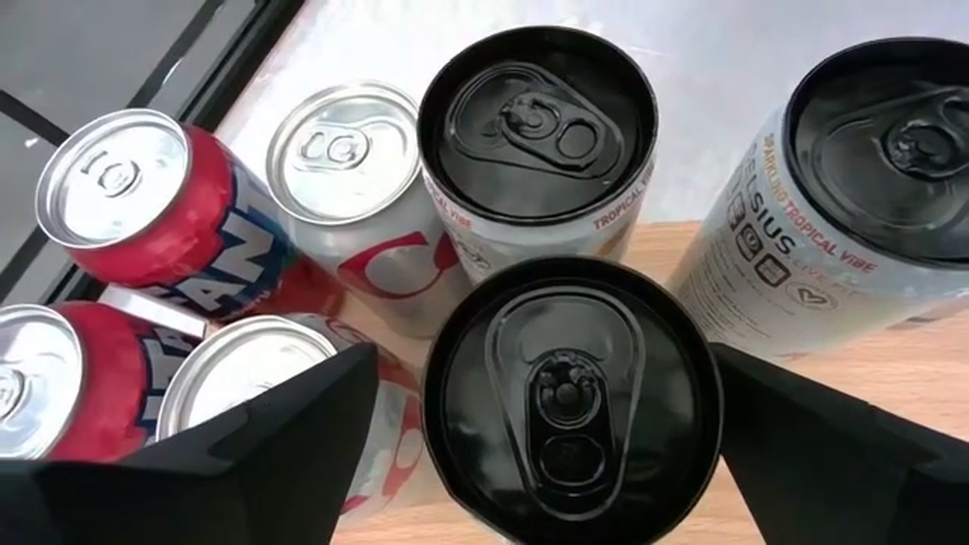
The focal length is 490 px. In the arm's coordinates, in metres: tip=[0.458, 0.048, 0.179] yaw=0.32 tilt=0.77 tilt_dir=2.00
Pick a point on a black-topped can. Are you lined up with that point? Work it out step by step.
Black-topped can: at (568, 401)
Going straight down, the gripper lands at: (533, 363)
Gap right in the picture ≈ 0.007 m
Gap up in the picture ≈ -0.012 m
Picture right, in the arm's axes = (cos(yaw), sin(yaw)) = (cos(0.32), sin(0.32)) = (0.949, 0.315)
Picture up, in the arm's axes = (-sin(yaw), cos(yaw)) = (-0.315, 0.949)
Move = gap right · picture right + gap up · picture up = 0.007 · (0.949, 0.315) + (-0.012) · (-0.315, 0.949) = (0.010, -0.009) m
New position = tip + move = (0.458, 0.048) + (0.010, -0.009) = (0.468, 0.039) m
Distance to move = √(0.010² + (-0.009)²) = 0.013 m
Lined up (within 0.02 m)? 0.013 < 0.02, so yes
